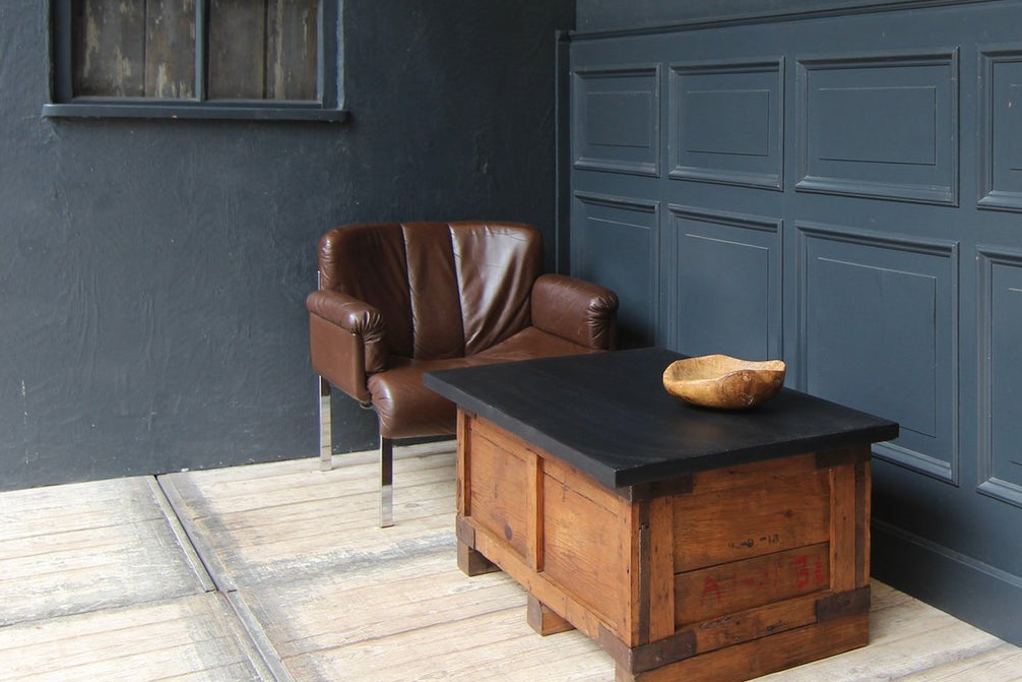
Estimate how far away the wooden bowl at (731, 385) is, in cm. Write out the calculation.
Edge pixels: (661, 374), (781, 387)
True size: about 28.0 cm
Size in pixels = sqrt((781 - 661)^2 + (387 - 374)^2) = 121 px
Focal length: about 1230 px
Depth = focal length * true size / size in pixels = 1230 * 28.0 / 121 = 284.6 cm
